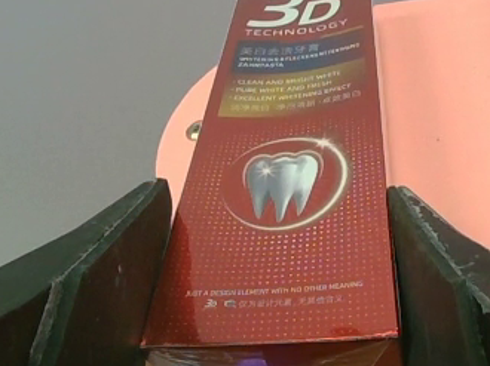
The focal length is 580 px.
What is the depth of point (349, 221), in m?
0.136
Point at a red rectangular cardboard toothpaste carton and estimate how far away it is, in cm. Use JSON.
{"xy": [272, 332], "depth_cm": 11.8}
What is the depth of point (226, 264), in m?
0.133
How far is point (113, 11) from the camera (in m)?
0.422
